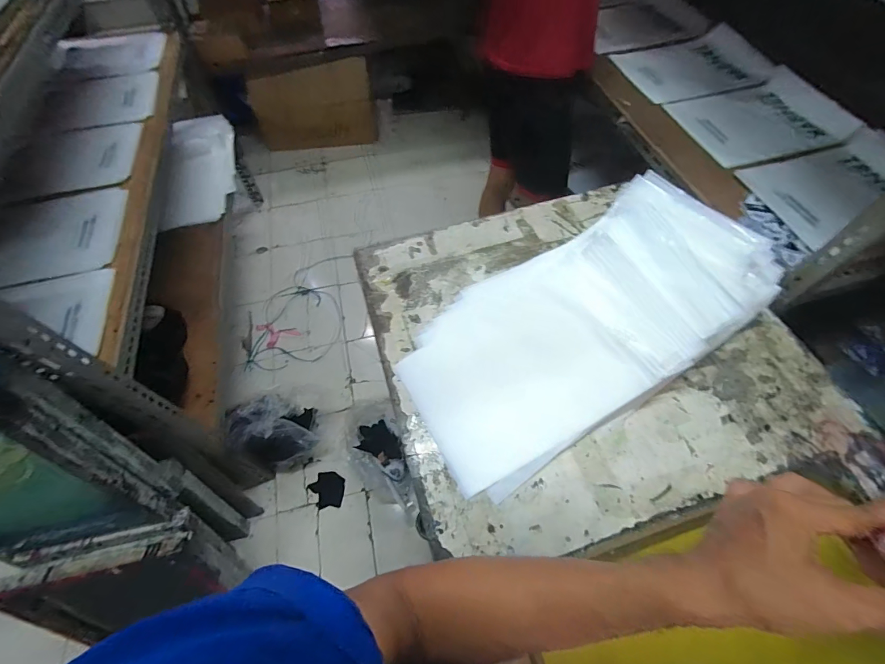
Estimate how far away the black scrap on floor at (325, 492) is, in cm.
134.1
